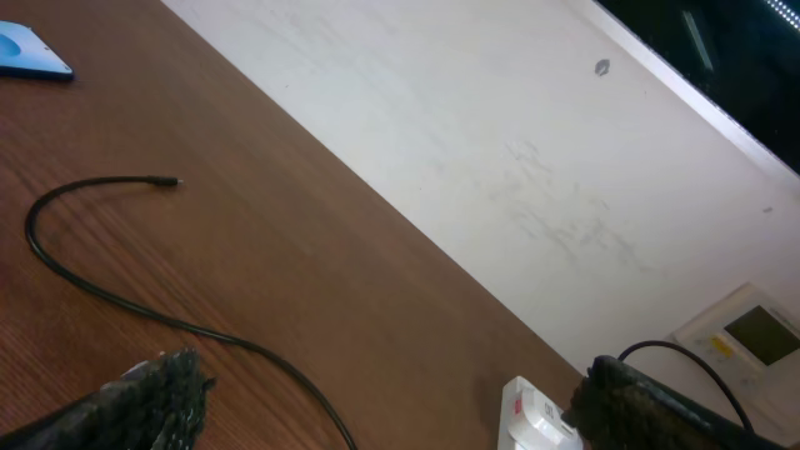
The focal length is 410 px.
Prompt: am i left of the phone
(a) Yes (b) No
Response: b

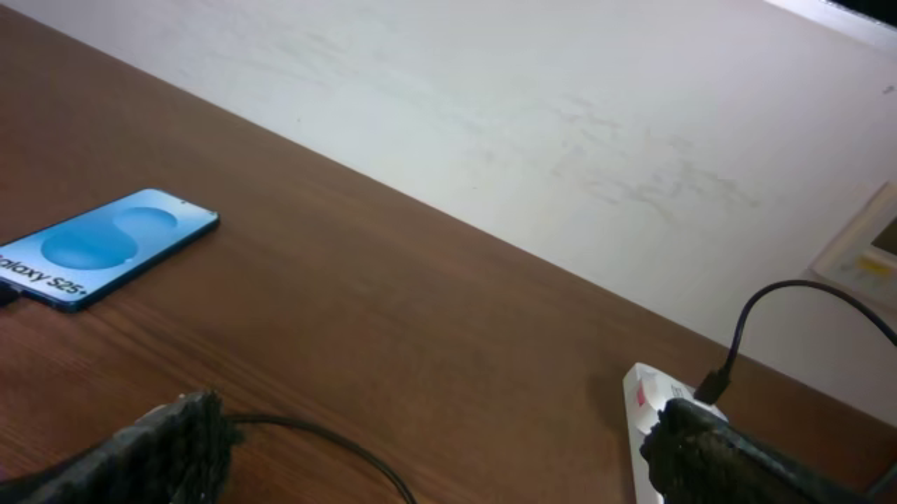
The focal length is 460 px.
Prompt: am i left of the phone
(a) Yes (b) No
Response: b

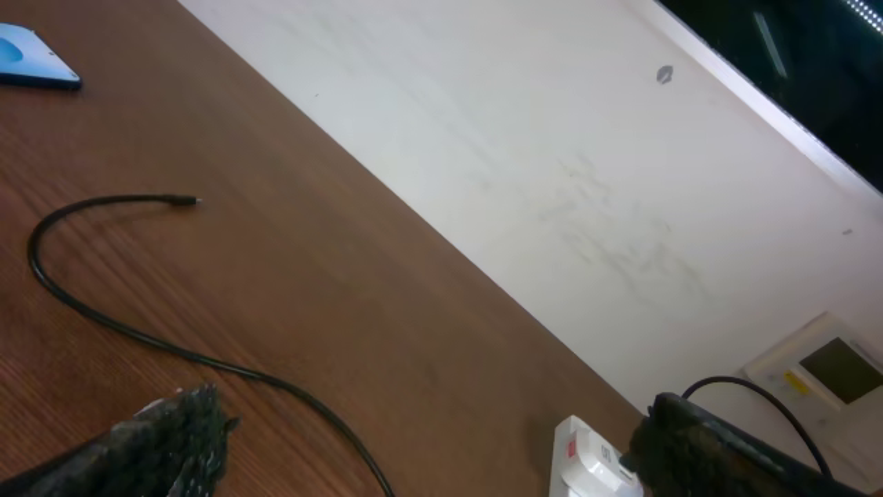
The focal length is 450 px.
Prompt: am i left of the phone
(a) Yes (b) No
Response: b

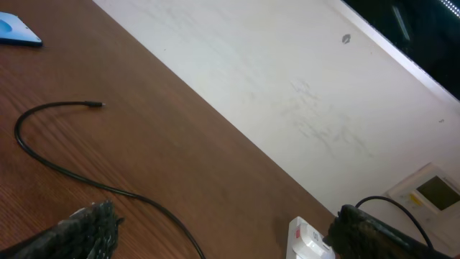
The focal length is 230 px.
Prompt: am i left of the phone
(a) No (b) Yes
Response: a

